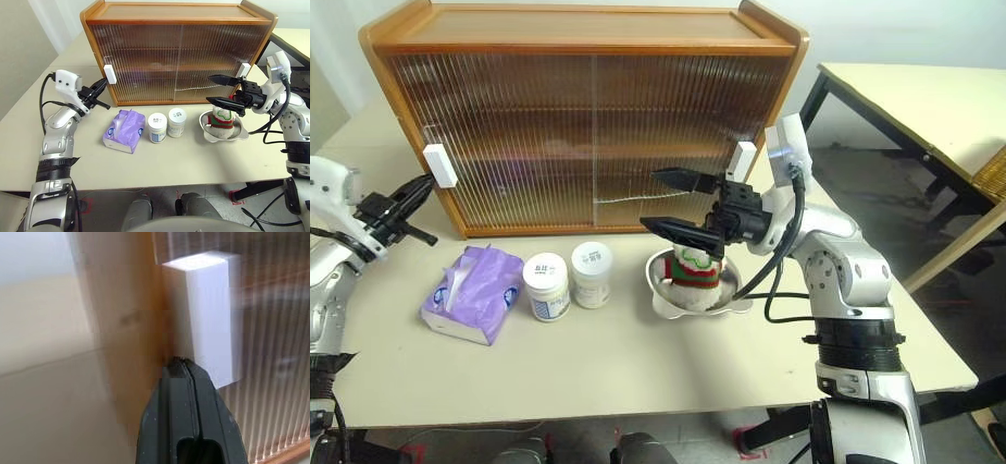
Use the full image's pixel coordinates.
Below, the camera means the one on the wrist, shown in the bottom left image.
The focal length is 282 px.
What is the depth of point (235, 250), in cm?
10.0
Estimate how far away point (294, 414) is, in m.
0.164
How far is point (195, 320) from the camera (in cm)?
9.6
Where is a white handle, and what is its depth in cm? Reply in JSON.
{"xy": [208, 315], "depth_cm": 9.7}
